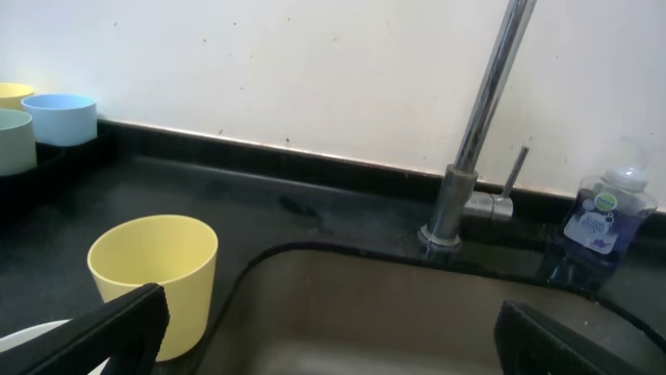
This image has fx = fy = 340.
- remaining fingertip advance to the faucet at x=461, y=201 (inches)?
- 10.8 inches.
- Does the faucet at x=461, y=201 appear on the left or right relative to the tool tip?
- Should be right.
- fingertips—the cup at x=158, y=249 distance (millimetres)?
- Distance is 213 millimetres.
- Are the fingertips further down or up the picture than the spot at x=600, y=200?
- The fingertips are further down in the picture.
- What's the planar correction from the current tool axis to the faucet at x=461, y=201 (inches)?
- It's 5.7 inches right and 4.8 inches down.
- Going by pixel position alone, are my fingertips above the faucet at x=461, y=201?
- No.
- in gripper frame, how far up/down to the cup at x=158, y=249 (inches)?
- Move the gripper 3.5 inches down.
